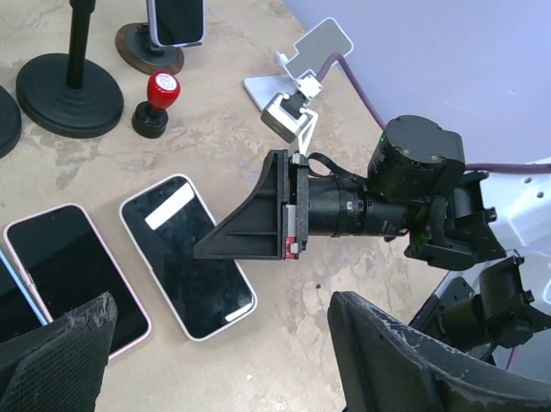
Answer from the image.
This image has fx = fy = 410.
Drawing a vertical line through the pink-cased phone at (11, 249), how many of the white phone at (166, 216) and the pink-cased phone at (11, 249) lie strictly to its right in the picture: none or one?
One
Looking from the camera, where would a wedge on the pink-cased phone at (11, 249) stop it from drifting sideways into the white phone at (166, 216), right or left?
Right
